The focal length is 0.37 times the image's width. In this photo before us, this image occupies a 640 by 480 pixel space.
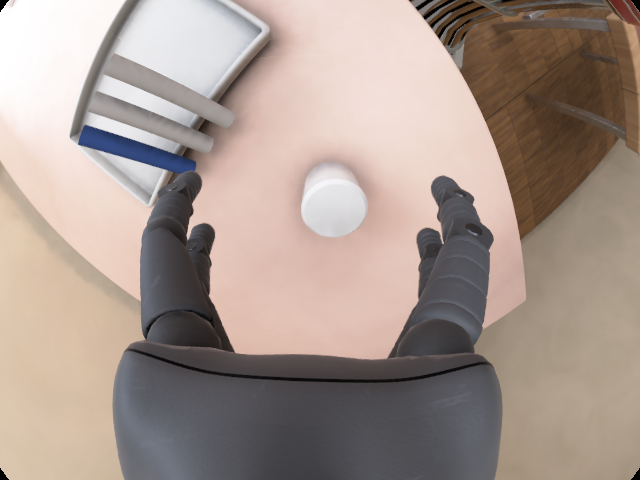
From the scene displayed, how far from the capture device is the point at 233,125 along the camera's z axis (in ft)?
0.865

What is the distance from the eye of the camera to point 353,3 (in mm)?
175

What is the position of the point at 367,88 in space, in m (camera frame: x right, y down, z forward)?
(0.058, -0.184, 0.243)

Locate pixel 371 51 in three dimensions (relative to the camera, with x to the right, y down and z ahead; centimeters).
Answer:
(6.1, -22.3, 21.4)

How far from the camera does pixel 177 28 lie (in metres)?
0.169

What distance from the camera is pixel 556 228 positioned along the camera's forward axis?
1250mm

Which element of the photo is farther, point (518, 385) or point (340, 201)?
point (518, 385)

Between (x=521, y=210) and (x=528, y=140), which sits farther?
(x=521, y=210)

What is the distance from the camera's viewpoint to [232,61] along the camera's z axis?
0.687 ft

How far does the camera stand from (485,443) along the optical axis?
0.022 metres

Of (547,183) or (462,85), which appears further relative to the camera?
(547,183)

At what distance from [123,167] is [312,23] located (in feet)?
1.115

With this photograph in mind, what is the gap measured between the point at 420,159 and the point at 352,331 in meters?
0.420

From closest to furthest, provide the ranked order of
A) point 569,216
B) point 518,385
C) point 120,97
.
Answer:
point 120,97 → point 518,385 → point 569,216

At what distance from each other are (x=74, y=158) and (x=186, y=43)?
0.308 m

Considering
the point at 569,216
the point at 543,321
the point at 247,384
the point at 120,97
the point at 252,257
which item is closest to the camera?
the point at 247,384

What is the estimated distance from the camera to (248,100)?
0.246 m

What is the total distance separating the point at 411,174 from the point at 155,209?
31.5 centimetres

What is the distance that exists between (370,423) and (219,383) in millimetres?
23

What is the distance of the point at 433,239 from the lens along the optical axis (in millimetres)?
132

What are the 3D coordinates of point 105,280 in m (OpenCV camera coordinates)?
(-0.605, 0.114, 0.467)

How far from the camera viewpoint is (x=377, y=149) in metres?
0.291

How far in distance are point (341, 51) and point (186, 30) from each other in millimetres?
195
